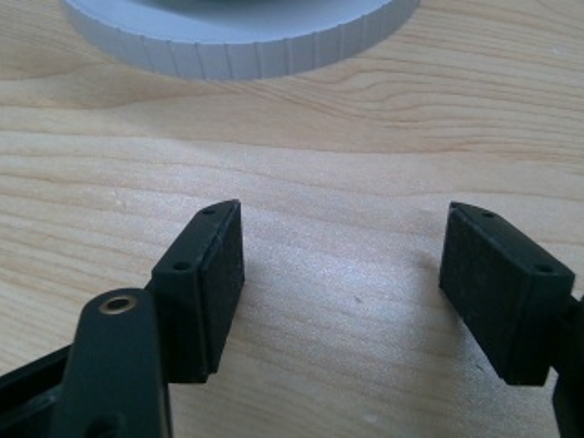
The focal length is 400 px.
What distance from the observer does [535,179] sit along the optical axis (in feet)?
0.40

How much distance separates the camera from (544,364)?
2.65 inches

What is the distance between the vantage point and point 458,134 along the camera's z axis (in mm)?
130

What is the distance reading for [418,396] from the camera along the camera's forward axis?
0.09 m

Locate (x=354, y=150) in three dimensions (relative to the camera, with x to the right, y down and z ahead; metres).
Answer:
(0.021, -0.022, 0.128)

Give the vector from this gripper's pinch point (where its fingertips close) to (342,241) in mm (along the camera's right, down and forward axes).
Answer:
(0, 0, 1)

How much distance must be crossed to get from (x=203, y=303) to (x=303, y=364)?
1.58 inches

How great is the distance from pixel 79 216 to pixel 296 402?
0.270ft

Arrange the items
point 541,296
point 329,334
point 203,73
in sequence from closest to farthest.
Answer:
point 541,296
point 329,334
point 203,73

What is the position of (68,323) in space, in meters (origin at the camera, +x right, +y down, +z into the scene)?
(-0.057, 0.027, 0.104)

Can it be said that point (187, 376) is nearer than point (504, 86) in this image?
Yes

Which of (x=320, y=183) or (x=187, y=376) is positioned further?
(x=320, y=183)

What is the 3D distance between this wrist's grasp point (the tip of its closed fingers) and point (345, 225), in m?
0.006

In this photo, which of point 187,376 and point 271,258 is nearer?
point 187,376

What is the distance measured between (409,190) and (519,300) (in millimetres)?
60

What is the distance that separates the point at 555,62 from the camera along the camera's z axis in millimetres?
146

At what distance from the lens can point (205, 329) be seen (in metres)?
0.07

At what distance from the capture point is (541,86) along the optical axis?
14.0cm

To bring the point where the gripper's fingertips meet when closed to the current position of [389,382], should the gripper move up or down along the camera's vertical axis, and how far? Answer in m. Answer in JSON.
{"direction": "down", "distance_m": 0.033}

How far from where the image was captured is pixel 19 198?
0.12m

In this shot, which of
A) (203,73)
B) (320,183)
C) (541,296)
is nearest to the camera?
(541,296)

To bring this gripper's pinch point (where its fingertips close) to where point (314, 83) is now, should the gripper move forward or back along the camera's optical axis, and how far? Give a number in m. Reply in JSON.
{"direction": "forward", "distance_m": 0.032}

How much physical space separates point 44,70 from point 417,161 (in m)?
0.14

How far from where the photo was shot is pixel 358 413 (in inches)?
3.59

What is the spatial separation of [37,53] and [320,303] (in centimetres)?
14.6

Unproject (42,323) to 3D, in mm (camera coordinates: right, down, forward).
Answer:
(-64, 27, 105)

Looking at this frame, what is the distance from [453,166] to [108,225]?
0.350 feet
